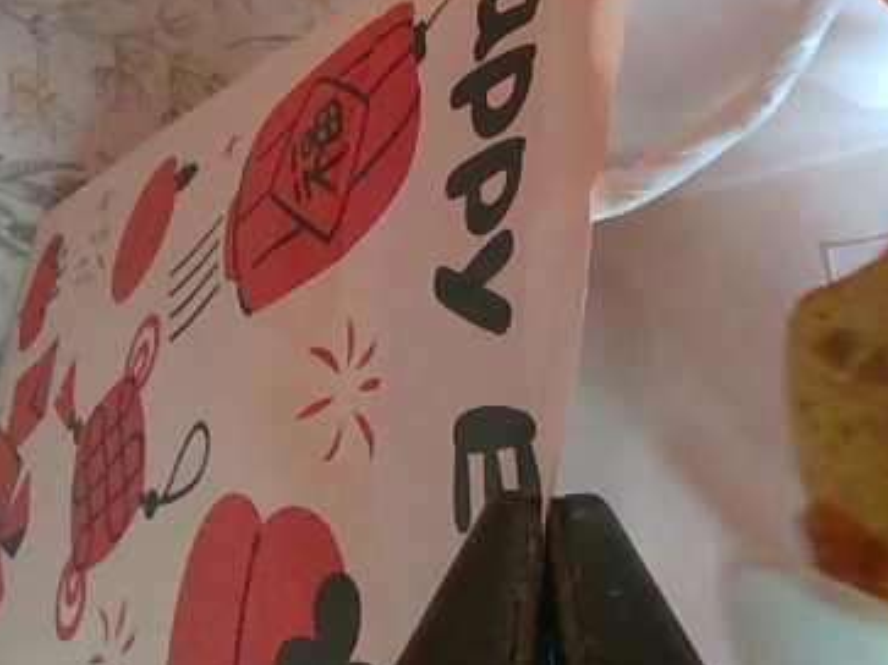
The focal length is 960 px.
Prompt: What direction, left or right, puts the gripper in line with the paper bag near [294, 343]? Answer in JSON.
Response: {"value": "left"}

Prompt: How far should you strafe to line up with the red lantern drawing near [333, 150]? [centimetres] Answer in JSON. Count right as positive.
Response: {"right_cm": -3.5}

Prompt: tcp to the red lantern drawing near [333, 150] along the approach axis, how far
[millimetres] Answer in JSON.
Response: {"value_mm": 78}

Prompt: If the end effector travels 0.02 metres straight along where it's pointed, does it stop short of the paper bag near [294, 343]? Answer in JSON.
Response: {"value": true}

